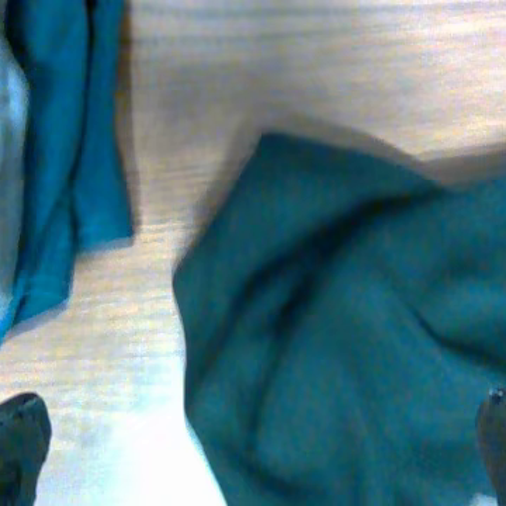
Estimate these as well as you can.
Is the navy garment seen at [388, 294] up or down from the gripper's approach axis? down
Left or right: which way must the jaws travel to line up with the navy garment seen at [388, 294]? right
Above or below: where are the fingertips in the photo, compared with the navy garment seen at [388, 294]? below
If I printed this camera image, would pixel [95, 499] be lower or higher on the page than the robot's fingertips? lower
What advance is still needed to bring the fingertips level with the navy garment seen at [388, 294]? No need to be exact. ~13 cm
